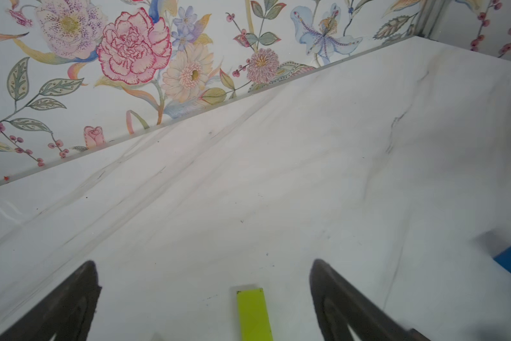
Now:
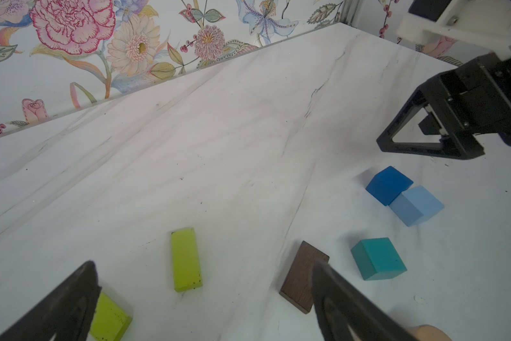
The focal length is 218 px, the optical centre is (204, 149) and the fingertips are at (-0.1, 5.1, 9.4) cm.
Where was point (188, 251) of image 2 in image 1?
[258, 319]
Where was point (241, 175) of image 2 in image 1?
[313, 223]
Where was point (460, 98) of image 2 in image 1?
out of view
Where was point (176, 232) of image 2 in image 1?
[243, 291]
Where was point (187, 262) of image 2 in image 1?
[257, 333]
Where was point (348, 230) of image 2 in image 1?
[477, 318]
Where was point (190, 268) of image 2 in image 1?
out of view
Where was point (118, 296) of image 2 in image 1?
out of view
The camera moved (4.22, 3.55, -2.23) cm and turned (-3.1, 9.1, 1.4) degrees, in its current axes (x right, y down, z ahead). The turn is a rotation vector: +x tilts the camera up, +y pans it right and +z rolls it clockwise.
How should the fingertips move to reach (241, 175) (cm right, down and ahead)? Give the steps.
In image 1: (313, 223)
Lens distortion: small
Without the rotation = (313, 223) rotated by (3.1, -9.1, -1.4) degrees = (273, 204)
Shift in x = 273 - 241 = 32 px
Pixels from centre = 273 - 204 = 69 px
Depth = (focal length * move right - pixels from centre * move ahead) / shift = (218 * 4.22 - 69 * (-2.23)) / 32 = (919.96 - (-153.87)) / 32 = 1073.83 / 32 = 33.6 cm
Right of the camera ~ 5.7 cm
Down from the camera ~ 3.7 cm
From the fingertips = (right, down, depth) - fingertips = (5.7, 3.7, 33.6) - (-0.1, 5.1, 9.4) = (5.8, -1.4, 24.2) cm
Is that point where the fingertips would close? no
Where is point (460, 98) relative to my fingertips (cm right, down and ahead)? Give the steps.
In image 1: out of view, so can't triangulate
Depth by eye ~ 17.6 cm
Right of the camera ~ 20.8 cm
Down from the camera ~ -3.8 cm
From the fingertips = (right, down, depth) - fingertips = (20.8, -3.8, 17.6) - (-0.1, 5.1, 9.4) = (20.9, -8.9, 8.2) cm
Is that point where the fingertips would close? no
